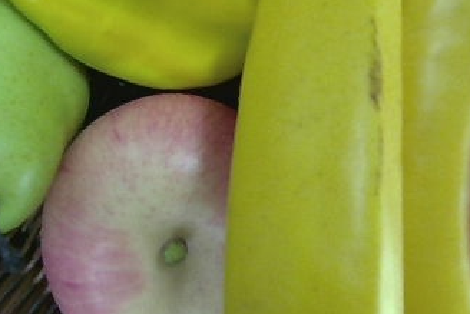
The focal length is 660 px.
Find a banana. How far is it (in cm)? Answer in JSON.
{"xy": [315, 254], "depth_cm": 13.7}
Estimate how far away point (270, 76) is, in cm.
15.4
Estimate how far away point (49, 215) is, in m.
0.194
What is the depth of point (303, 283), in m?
0.136
